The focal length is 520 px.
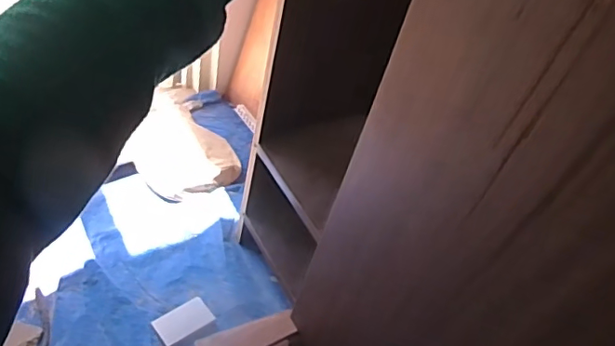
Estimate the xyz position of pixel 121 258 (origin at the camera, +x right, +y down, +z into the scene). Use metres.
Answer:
(-0.439, 0.200, 1.158)

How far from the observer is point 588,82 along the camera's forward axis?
0.456 meters

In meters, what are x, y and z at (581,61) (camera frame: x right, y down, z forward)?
(0.212, -0.086, 0.458)

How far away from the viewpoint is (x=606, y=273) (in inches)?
19.03

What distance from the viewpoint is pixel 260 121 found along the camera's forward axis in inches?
40.11

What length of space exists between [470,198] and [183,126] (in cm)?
103.2

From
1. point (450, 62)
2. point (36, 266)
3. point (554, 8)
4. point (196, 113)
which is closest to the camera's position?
point (554, 8)

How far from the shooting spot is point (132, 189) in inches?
51.10

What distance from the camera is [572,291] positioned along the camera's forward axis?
0.509 metres

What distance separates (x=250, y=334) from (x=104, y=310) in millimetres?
323

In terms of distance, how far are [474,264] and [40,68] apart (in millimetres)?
499

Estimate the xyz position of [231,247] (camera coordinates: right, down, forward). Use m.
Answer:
(-0.188, 0.183, 1.241)

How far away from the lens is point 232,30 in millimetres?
1580

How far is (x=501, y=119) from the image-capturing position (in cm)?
53.0

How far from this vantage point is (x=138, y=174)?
1.323m

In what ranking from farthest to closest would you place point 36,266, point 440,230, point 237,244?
1. point 237,244
2. point 36,266
3. point 440,230

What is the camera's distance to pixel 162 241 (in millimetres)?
1220

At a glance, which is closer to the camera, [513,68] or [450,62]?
[513,68]

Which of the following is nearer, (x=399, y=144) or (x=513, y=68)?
(x=513, y=68)

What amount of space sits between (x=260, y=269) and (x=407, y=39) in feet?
2.506

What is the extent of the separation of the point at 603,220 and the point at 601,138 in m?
0.070

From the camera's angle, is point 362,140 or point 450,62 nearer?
point 450,62

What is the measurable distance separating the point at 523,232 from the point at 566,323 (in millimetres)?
93
